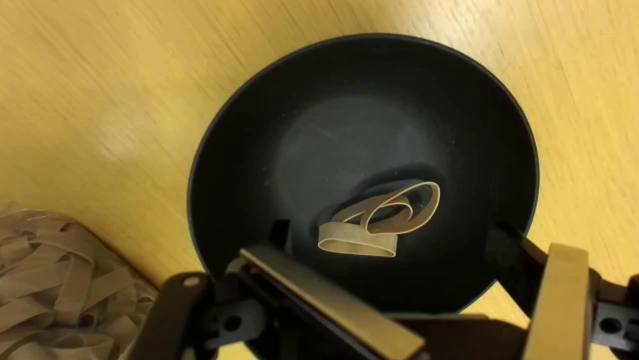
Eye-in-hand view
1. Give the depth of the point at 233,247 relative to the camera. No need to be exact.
21 centimeters.
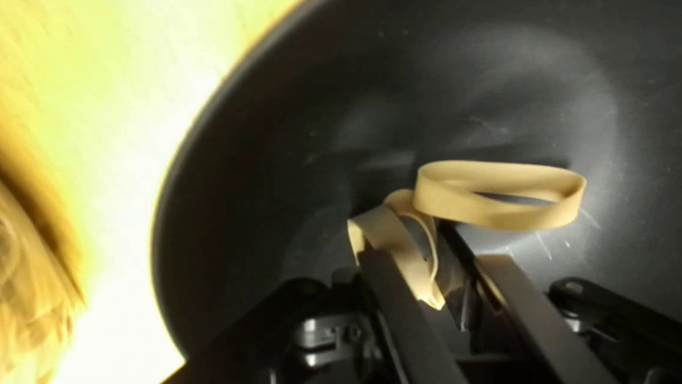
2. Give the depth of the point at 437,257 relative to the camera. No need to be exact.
17 centimeters.
